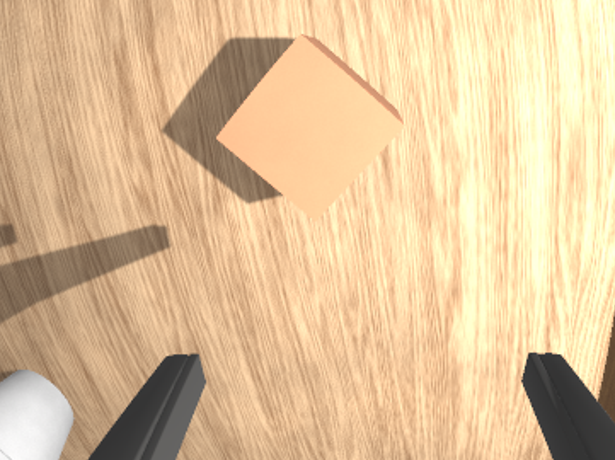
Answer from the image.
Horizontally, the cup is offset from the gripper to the left.
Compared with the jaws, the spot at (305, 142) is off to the left.
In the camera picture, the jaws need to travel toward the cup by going down.
